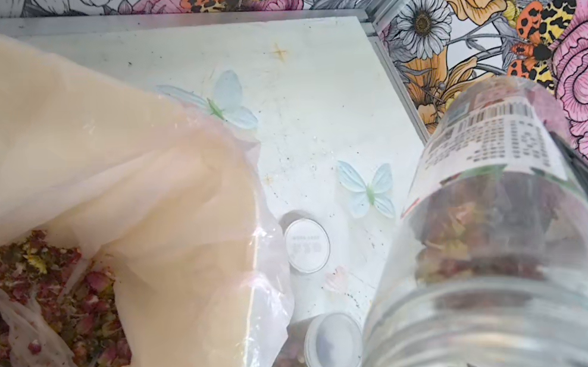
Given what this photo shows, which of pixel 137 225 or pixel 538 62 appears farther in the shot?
pixel 538 62

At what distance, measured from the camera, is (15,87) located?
0.206 metres

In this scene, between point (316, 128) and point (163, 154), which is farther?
point (316, 128)

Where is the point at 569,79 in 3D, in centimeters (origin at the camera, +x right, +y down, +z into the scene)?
(42.4, -15.2, 54.3)

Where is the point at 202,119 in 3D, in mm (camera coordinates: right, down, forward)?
(-43, -30, 210)

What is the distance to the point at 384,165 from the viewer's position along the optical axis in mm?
627

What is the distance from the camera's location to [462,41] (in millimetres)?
670

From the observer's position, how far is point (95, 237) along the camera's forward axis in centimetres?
32.8

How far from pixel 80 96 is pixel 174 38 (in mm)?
369

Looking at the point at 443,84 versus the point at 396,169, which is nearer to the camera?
the point at 396,169

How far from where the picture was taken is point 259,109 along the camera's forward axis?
1.843 feet

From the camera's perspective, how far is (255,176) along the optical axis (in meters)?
0.212

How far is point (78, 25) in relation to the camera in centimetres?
49.9

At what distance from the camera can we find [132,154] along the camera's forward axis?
0.228m

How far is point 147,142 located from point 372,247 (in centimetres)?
40.2

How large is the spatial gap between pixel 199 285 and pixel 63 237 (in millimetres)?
168

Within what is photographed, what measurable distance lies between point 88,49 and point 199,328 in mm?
394

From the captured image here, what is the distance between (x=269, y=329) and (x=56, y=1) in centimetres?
45.9

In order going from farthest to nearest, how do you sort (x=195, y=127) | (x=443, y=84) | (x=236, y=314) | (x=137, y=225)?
1. (x=443, y=84)
2. (x=137, y=225)
3. (x=195, y=127)
4. (x=236, y=314)

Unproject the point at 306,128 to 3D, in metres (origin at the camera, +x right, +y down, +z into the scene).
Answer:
(0.022, -0.075, 0.585)

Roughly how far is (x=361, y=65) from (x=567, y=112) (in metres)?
0.349

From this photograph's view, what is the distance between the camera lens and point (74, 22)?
49.9 cm

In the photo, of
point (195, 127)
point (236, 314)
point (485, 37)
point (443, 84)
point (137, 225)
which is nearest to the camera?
point (236, 314)
